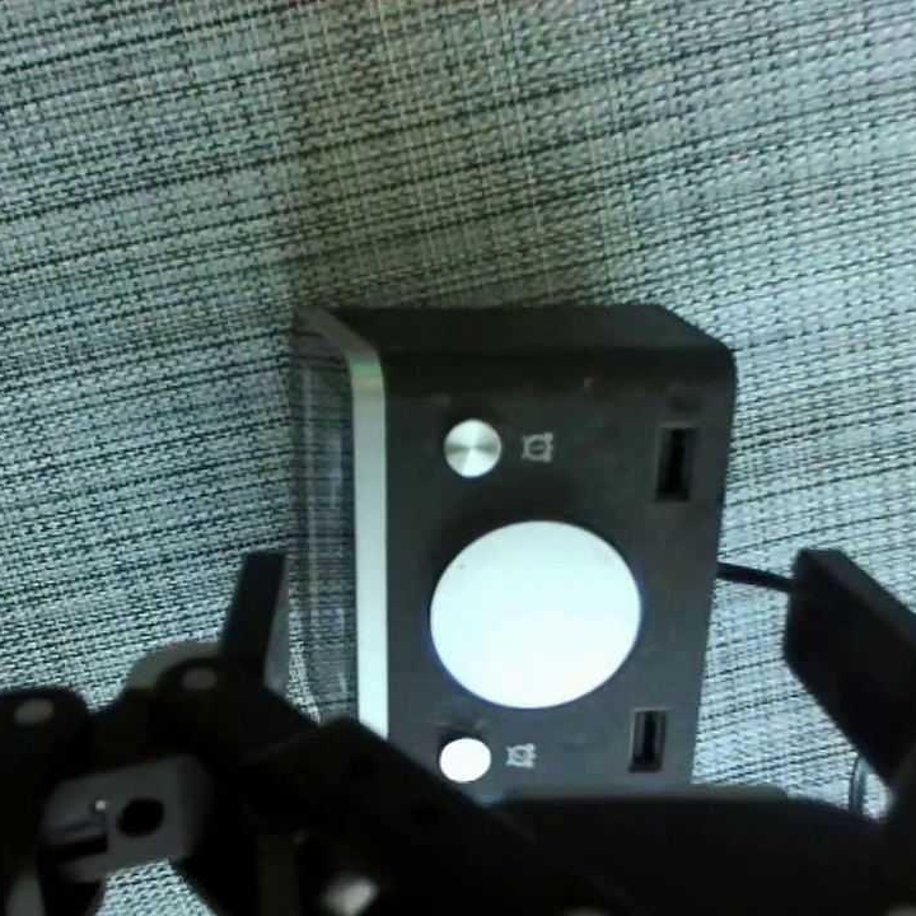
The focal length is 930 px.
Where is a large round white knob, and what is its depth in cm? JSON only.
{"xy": [537, 615], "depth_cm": 17.7}
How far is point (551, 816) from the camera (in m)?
0.088
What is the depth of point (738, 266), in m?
0.223
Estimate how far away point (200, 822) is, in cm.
11.6
